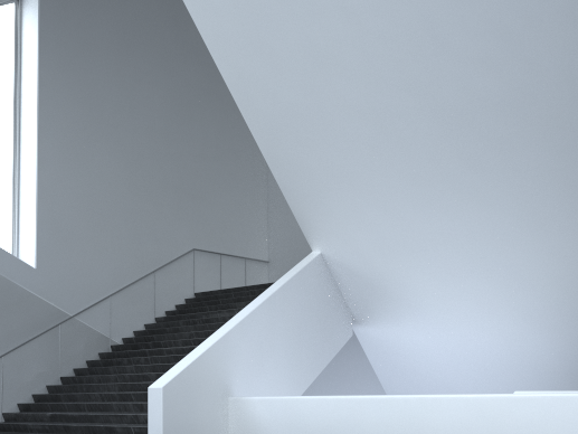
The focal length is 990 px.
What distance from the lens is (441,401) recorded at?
11.7 m

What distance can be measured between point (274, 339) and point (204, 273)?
9.01 metres

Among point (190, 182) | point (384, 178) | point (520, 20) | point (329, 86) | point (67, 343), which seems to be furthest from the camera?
point (190, 182)

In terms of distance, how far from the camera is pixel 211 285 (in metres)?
25.4

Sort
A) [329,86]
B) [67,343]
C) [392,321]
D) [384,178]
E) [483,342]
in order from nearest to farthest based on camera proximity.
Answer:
[329,86], [384,178], [483,342], [392,321], [67,343]

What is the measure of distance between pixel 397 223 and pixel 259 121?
2774mm

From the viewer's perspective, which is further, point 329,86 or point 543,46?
point 329,86

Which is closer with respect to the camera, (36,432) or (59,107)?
(36,432)

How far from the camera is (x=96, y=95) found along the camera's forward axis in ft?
73.9

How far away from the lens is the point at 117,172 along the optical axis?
22.8m

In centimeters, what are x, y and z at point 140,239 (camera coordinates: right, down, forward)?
(-343, 54, 2324)

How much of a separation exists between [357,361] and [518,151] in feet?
42.8

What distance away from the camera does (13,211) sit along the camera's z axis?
20844 millimetres

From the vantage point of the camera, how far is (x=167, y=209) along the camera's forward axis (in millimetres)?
24198

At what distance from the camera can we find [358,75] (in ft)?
44.5

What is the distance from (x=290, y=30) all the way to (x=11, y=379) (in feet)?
32.0

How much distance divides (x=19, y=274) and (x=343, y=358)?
28.9 ft

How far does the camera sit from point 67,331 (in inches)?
825

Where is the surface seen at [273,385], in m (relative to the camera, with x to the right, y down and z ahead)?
(-0.26, 2.76, 16.19)

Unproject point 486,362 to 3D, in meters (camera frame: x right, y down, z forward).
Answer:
(3.60, 2.65, 17.73)

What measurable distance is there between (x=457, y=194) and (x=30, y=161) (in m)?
10.2

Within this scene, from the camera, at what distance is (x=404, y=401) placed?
12.1m

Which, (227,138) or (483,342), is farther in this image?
(227,138)
